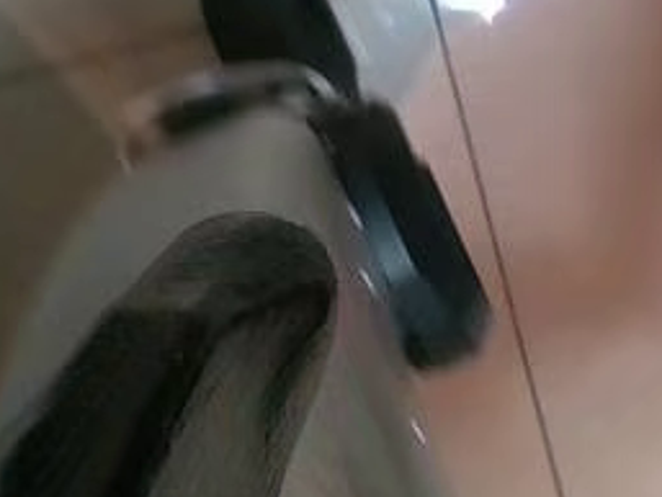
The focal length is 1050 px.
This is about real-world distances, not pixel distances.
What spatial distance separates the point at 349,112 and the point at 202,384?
0.211m

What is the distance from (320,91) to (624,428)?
464 millimetres

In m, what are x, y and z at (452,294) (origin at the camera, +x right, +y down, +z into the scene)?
(0.029, 0.011, 0.252)

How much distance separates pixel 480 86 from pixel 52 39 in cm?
24.3

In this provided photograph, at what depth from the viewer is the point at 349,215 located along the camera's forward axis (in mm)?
246

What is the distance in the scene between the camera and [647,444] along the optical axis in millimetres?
698

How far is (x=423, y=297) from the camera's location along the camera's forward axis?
0.249 metres

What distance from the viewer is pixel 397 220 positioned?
9.90 inches

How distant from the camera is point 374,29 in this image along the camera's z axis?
1.995ft

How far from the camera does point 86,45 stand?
617 millimetres

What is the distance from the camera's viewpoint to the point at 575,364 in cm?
67.8

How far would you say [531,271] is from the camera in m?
0.657

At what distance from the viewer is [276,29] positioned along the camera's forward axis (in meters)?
0.581

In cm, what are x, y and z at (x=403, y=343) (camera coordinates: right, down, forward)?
(1.8, 2.3, 25.1)

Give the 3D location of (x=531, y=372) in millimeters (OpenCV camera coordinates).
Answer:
(131, 81, 681)
